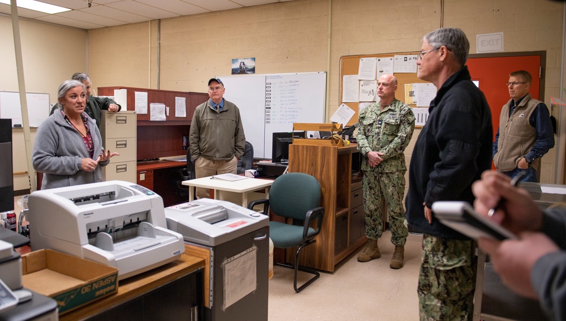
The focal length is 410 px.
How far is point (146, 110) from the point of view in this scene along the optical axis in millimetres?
4980

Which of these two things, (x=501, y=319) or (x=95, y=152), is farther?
(x=95, y=152)

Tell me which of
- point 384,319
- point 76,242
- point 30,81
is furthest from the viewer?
point 30,81

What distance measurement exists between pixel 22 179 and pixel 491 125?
21.5ft

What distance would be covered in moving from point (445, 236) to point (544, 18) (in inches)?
126

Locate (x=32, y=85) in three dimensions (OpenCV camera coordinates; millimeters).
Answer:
(-3855, -1150, 6359)

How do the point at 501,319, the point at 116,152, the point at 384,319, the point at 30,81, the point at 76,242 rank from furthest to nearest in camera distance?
1. the point at 30,81
2. the point at 116,152
3. the point at 384,319
4. the point at 501,319
5. the point at 76,242

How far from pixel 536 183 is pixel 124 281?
2381mm

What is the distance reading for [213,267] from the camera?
68.4 inches

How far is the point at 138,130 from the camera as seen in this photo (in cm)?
518

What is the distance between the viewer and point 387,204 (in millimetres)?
3615

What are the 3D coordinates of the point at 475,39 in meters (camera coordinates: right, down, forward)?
(1.95, -1.22, 4.19)

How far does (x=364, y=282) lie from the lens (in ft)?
10.6

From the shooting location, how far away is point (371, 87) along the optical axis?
4723 mm

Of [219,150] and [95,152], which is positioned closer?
[95,152]

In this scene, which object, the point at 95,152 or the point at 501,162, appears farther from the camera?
the point at 501,162

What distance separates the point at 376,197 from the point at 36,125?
17.4ft

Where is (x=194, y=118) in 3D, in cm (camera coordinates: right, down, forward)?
(-95, -46, 446)

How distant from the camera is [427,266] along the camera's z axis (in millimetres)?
1880

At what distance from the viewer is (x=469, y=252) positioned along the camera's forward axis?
1.81m

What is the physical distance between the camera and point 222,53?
18.8 ft

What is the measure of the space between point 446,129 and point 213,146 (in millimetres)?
3015

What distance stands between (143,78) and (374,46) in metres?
3.72
